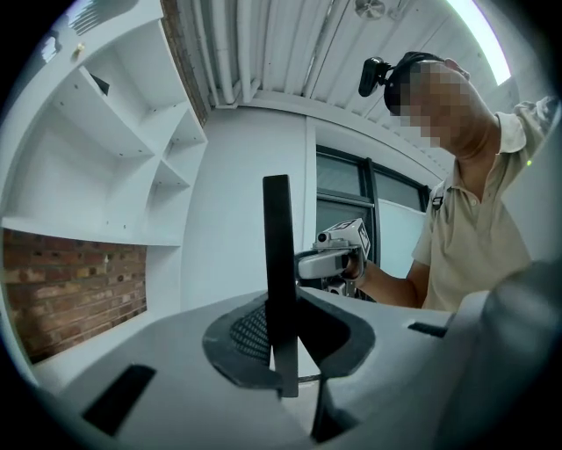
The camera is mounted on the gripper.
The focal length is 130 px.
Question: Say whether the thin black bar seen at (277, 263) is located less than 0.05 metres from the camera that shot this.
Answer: no

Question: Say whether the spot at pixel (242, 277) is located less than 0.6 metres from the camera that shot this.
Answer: no

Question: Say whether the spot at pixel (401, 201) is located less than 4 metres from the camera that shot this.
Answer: yes

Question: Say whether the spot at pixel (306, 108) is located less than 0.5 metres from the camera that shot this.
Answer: no

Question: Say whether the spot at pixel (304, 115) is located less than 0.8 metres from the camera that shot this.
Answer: no

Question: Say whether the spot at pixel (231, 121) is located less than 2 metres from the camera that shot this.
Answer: yes

